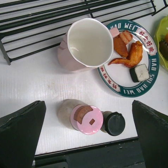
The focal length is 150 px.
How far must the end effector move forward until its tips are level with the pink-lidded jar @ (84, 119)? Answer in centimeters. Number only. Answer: 2.9
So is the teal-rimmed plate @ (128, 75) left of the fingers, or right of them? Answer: right
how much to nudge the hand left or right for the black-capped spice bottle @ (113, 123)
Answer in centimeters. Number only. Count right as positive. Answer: 4.3
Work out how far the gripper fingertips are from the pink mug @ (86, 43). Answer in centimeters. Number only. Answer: 18.7
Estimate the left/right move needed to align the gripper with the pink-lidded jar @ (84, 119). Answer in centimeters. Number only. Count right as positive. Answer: -0.6
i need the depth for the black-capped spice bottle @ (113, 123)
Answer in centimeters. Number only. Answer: 26.0
